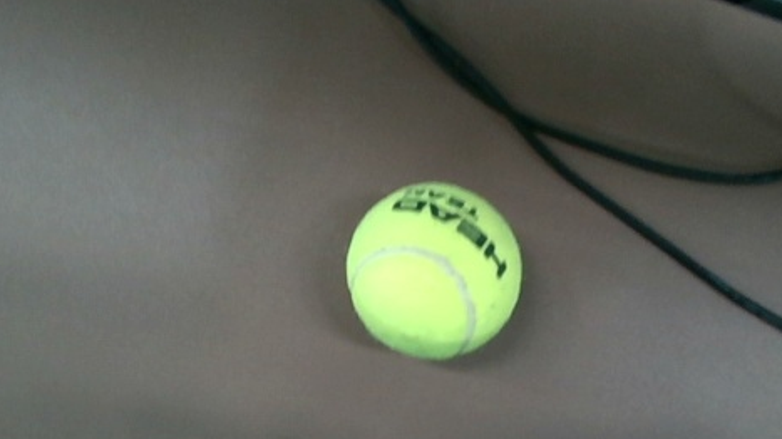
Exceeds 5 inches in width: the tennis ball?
no
